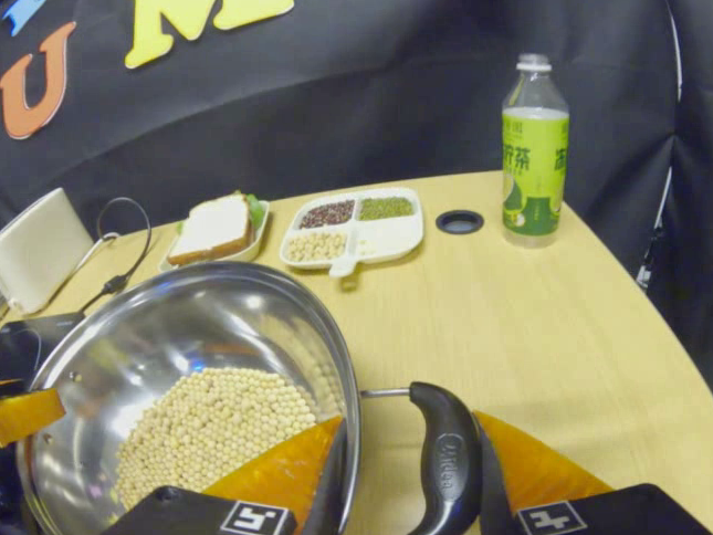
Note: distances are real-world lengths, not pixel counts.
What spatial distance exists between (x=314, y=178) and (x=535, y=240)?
0.460 meters

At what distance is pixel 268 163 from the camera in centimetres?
64.6

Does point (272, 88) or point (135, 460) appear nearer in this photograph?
point (135, 460)

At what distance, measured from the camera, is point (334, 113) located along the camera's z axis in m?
0.584

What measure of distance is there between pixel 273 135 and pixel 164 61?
1.041 ft

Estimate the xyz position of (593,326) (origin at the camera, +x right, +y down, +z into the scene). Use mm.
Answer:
(183, 51, 230)

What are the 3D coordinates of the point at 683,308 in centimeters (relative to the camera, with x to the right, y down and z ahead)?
(71.3, 9.6, 53.2)

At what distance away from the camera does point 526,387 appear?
20.6cm

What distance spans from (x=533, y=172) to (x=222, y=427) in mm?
333

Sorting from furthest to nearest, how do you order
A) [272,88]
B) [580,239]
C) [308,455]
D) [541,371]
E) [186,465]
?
1. [272,88]
2. [580,239]
3. [541,371]
4. [186,465]
5. [308,455]

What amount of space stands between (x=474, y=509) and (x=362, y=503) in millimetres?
118

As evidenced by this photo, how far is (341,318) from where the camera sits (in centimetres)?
30.5

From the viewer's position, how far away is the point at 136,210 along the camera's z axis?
0.694 meters

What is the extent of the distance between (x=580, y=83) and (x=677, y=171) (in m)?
0.297

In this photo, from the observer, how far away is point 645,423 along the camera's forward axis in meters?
0.150

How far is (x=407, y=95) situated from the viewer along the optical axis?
55.8 cm

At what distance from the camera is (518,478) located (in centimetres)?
7.8

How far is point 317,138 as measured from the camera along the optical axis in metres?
0.616

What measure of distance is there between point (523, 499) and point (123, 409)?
28.3cm

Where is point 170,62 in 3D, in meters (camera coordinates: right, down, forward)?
(-0.382, -0.455, 0.517)

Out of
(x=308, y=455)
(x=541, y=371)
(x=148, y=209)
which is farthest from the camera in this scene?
(x=148, y=209)

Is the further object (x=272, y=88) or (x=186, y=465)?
(x=272, y=88)

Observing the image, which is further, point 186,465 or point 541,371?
point 541,371
